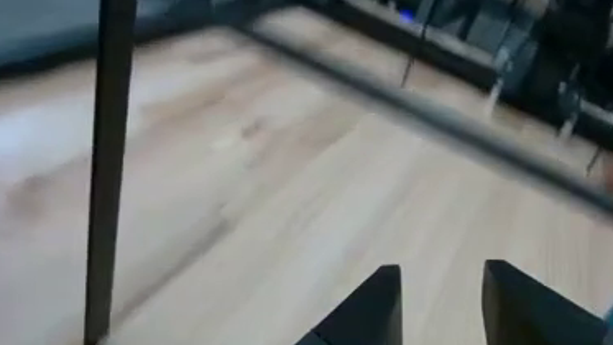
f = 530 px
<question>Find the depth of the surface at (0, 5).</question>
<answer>2600 mm.</answer>
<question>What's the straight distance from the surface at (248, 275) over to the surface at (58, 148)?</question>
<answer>186 mm.</answer>
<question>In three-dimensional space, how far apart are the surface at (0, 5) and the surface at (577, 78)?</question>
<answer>2634 mm.</answer>
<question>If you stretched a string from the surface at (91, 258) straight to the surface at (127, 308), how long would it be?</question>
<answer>108 mm.</answer>
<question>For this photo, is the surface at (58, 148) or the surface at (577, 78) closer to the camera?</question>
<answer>The surface at (58, 148).</answer>
